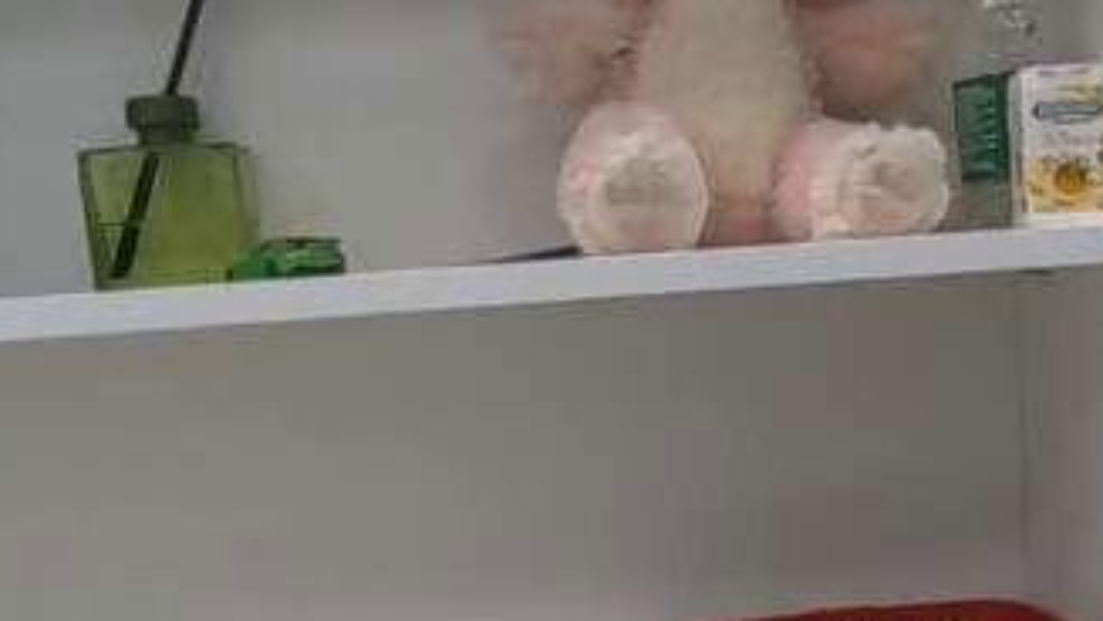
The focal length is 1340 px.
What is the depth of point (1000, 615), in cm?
86.4
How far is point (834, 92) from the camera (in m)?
0.74
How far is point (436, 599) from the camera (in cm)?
85.2
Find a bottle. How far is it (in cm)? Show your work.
Location: (166, 204)
Endpoints: (86, 199), (250, 180)
Size in pixels = sqrt((250 - 86)**2 + (199 - 180)**2) = 165 px
True size ~ 9.5 cm
Depth = focal length * true size / size in pixels = 1340 * 9.5 / 165 = 77.2 cm
